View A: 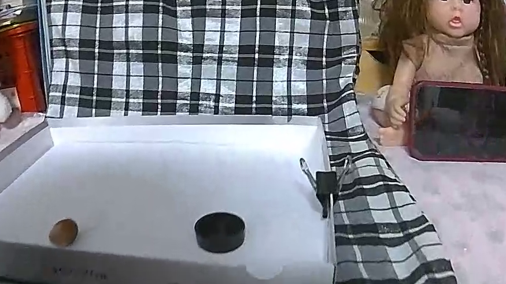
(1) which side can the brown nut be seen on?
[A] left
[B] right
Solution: [A] left
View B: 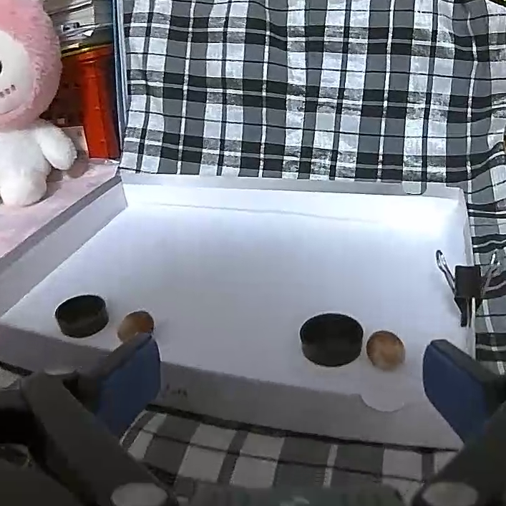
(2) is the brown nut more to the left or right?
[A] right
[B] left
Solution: [A] right
